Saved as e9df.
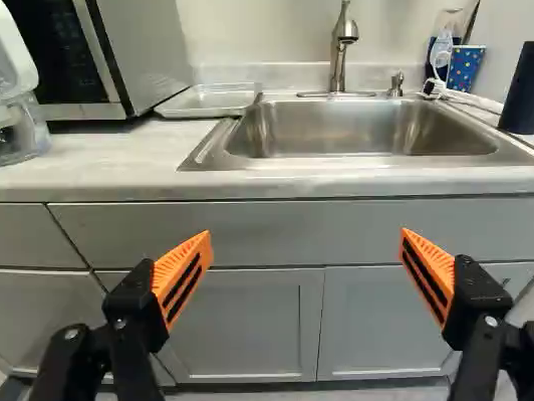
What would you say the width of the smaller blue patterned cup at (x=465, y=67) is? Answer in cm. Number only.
8.1
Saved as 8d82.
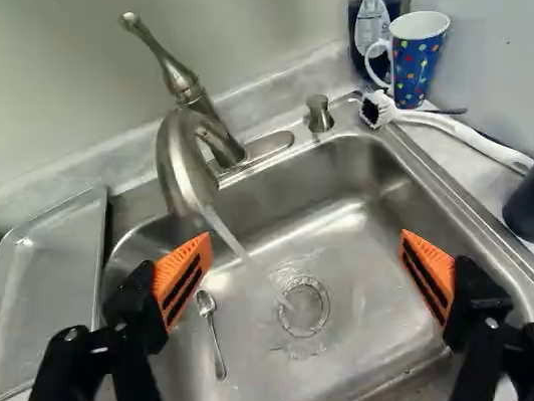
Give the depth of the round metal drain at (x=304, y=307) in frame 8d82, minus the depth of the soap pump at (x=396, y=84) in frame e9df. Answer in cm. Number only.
-26.2
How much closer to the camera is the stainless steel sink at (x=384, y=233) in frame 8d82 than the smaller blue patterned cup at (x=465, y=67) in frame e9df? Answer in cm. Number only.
15.1
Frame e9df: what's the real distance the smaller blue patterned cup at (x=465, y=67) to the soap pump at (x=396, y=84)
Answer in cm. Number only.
18.8
